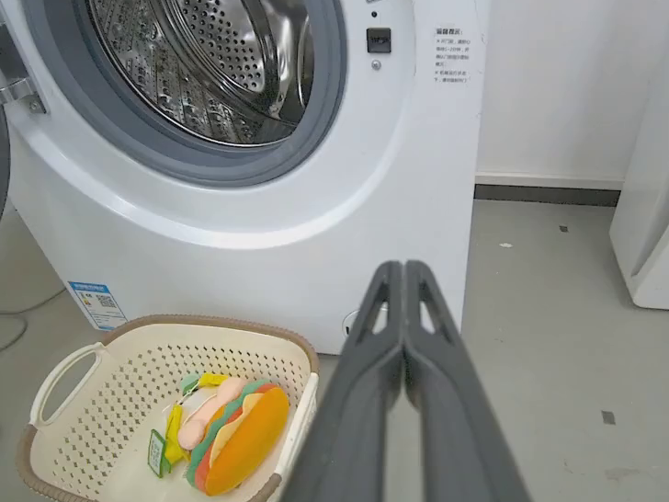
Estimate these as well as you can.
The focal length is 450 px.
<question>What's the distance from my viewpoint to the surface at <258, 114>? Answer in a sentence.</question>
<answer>The depth is 88.0 centimetres.</answer>
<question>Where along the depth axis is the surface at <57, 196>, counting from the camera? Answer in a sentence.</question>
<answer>The depth is 62.8 centimetres.</answer>
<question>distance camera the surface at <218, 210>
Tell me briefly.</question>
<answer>Roughly 59.3 centimetres.</answer>
